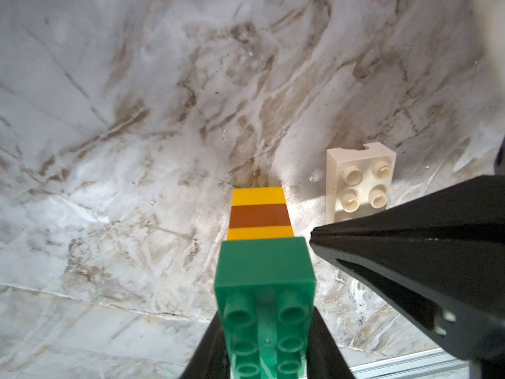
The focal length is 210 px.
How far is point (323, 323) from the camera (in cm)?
8.0
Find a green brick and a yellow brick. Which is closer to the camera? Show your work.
Green brick: at (264, 278), depth ≈ 6.8 cm
Yellow brick: at (247, 196), depth ≈ 12.6 cm
Compare the depths: 6.8 < 12.6
Closer: green brick
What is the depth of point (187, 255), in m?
0.17
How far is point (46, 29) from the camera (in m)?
0.10
